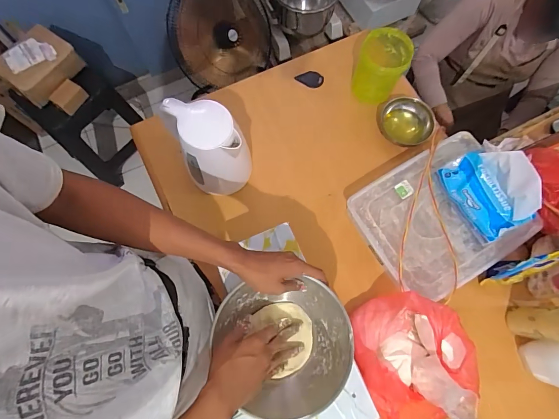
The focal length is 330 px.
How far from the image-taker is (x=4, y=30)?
4.051 ft

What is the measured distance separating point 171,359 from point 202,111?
17.46 inches

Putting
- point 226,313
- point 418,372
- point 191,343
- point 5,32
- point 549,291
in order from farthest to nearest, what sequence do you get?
point 5,32 → point 549,291 → point 418,372 → point 226,313 → point 191,343

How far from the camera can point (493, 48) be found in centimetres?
112.8

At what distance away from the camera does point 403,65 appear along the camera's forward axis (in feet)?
2.467

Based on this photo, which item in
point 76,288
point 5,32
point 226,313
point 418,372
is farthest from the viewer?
point 5,32

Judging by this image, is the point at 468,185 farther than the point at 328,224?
No

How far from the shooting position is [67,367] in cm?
26.5

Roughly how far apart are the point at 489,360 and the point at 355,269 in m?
0.359

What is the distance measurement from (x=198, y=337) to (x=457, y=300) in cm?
65.3

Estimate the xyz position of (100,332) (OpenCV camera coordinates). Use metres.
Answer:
(-0.167, 0.114, 0.305)

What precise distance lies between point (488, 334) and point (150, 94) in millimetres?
1741

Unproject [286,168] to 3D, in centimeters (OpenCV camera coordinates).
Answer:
(1.8, -10.6, 85.5)

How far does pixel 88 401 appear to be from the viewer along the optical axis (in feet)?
0.899

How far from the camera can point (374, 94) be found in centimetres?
83.8

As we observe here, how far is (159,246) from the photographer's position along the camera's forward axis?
17.85 inches

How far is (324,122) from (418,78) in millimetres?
598

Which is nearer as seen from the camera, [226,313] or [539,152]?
[226,313]

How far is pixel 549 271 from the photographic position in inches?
27.50

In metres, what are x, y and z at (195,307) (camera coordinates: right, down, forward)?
(-0.129, 0.152, 0.506)

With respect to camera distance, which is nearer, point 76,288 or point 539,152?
point 76,288

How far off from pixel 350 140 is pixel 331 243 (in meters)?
0.273

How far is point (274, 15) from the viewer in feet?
4.745
